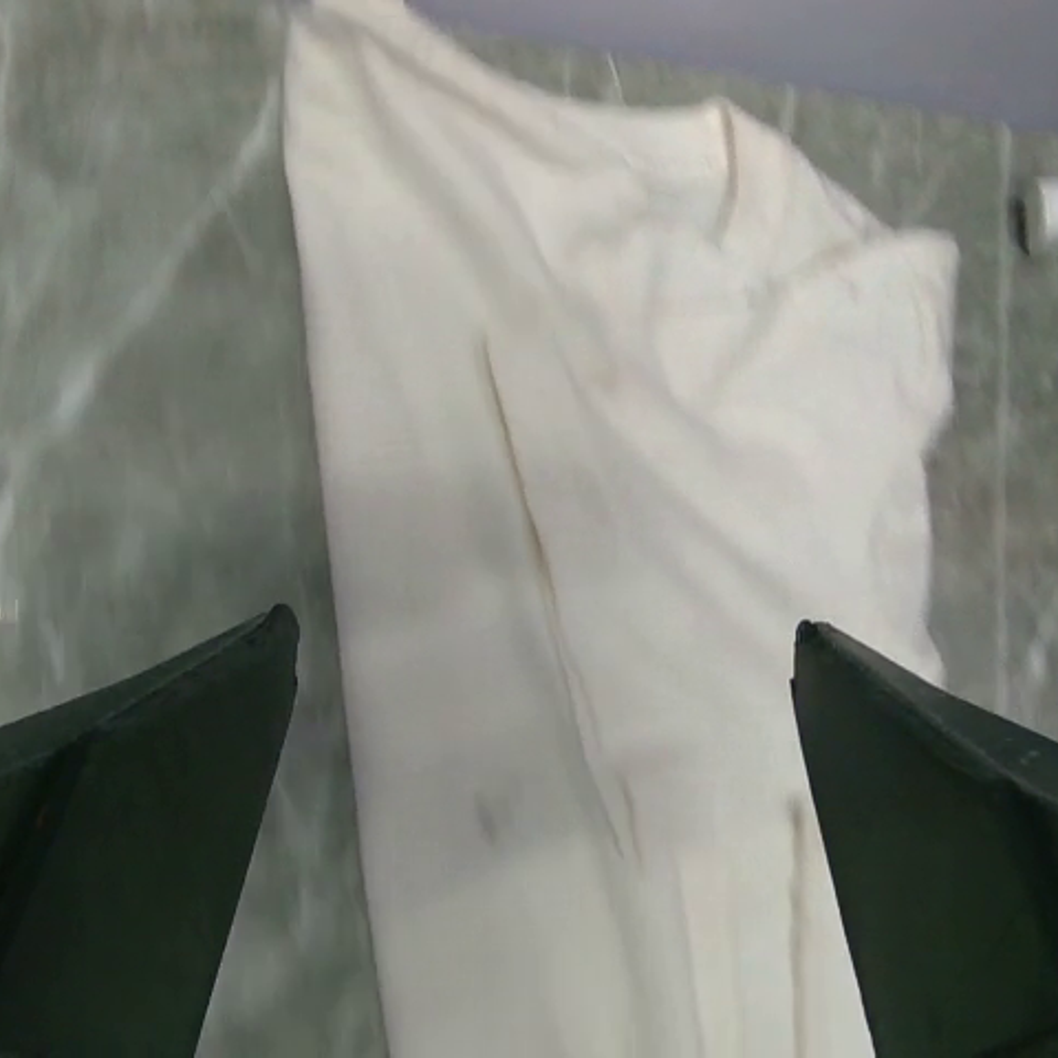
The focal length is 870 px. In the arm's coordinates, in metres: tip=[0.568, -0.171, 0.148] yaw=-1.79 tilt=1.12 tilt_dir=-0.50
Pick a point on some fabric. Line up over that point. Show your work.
Fabric: at (631, 384)
Spot straight below the gripper: (348, 650)
Offset right in the image ≈ 0.096 m
Offset up in the image ≈ 0.098 m
Image right, in the arm's axes = (cos(yaw), sin(yaw)) = (cos(-1.79), sin(-1.79)) = (-0.217, -0.976)
Image up, in the arm's axes = (-sin(yaw), cos(yaw)) = (0.976, -0.217)
Move = offset right · image right + offset up · image up = 0.096 · (-0.217, -0.976) + 0.098 · (0.976, -0.217) = (0.075, -0.115) m
Target = tip + move = (0.568, -0.171) + (0.075, -0.115) = (0.643, -0.286) m
Distance to move = √(0.075² + (-0.115)²) = 0.137 m
Lined up before moving (within 0.02 m)? 0.137 ≥ 0.02, so no
